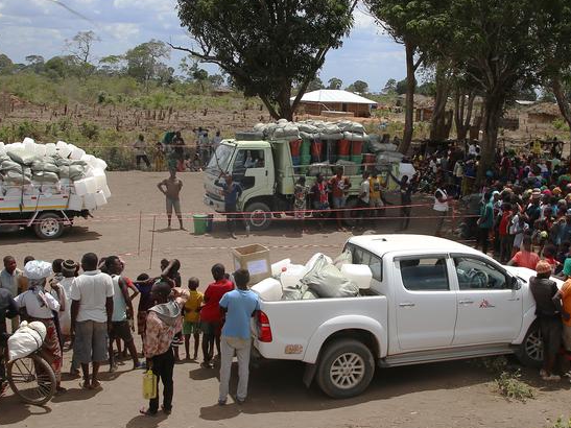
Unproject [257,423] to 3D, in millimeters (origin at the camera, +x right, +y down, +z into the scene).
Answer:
(-275, 2156, 7195)

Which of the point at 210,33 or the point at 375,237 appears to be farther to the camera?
the point at 210,33

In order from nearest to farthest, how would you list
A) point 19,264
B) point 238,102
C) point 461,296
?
1. point 461,296
2. point 19,264
3. point 238,102

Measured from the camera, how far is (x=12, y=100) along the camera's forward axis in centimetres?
4421

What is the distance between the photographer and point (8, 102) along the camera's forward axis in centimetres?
4362

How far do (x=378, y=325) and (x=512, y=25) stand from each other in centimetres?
1472

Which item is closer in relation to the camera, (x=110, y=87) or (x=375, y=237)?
(x=375, y=237)

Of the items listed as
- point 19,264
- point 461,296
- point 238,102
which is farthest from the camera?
point 238,102

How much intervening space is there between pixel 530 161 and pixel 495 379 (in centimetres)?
1508

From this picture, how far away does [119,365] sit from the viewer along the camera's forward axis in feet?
29.7

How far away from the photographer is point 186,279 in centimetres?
1291

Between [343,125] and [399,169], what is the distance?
1.93 m

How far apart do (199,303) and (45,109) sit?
128 ft

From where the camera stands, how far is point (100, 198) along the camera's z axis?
1688 cm

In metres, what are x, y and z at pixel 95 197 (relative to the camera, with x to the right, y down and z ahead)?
(-4.45, -0.40, 16.73)

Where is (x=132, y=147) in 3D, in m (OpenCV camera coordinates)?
(-6.25, -2.75, 28.85)

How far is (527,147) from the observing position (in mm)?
34086

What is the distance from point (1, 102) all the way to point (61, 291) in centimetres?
3875

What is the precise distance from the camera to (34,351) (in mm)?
7646

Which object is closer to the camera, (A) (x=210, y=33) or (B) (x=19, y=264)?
(B) (x=19, y=264)

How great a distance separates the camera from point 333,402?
7.64 m

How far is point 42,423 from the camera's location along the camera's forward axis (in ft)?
24.2

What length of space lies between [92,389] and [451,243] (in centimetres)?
458
